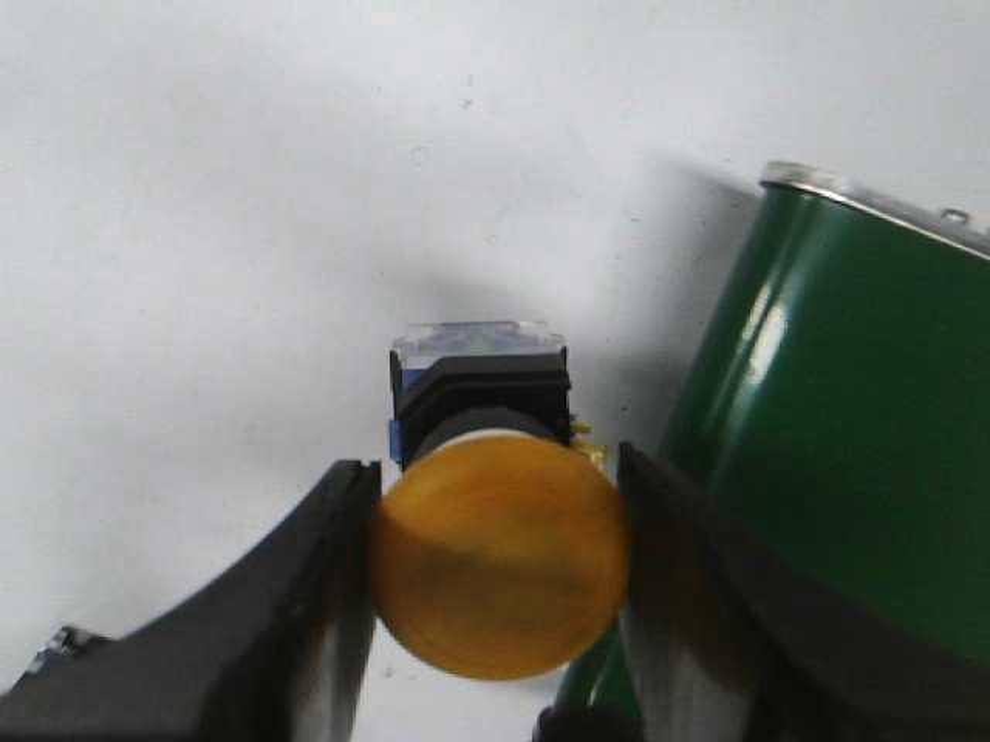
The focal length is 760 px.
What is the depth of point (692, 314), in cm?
24.3
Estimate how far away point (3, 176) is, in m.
0.215
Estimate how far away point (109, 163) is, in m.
0.217
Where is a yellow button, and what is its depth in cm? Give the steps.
Position in the image: (500, 560)
Opposite edges: (370, 557), (628, 557)
Size in the image = 628 − 370 = 258 px
True size ≈ 3.7 cm
Distance = focal length × true size ÷ size in the image = 760 × 3.7 ÷ 258 = 10.9 cm
